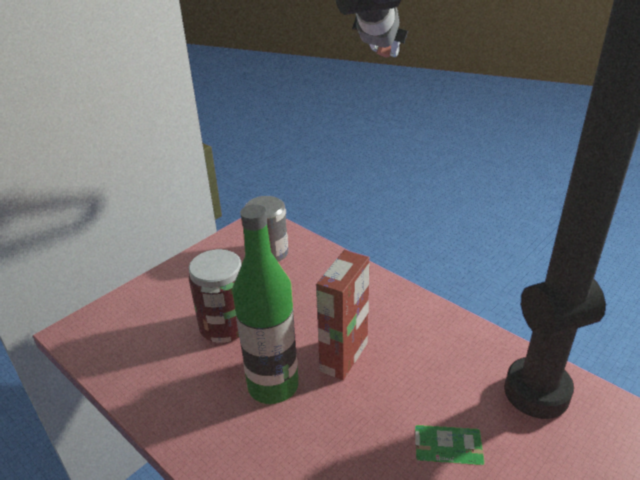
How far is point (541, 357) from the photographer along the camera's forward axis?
0.748 metres

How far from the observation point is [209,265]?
0.873 meters

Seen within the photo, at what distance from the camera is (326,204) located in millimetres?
2663

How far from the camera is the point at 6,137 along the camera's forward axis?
3.263 feet

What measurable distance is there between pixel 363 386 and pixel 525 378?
0.224 meters

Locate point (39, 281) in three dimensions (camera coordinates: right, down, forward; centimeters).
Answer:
(-55.6, 8.2, 114.6)

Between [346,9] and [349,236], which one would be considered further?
[349,236]

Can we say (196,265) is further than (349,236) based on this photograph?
No

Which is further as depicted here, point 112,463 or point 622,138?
point 112,463

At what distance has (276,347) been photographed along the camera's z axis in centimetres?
75.8

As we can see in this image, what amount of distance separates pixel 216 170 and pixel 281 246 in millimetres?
1981

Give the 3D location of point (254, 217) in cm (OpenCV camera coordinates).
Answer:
(-7.5, -2.6, 66.4)

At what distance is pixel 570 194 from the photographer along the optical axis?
625 millimetres

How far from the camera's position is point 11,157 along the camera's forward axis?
101.4 cm

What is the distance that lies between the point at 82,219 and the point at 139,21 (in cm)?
40.3

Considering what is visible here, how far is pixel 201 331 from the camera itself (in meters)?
0.920

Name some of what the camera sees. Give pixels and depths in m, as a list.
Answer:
- card [449,445]: 0.757 m
- box [343,313]: 0.773 m

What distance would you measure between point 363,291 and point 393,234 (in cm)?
165.0
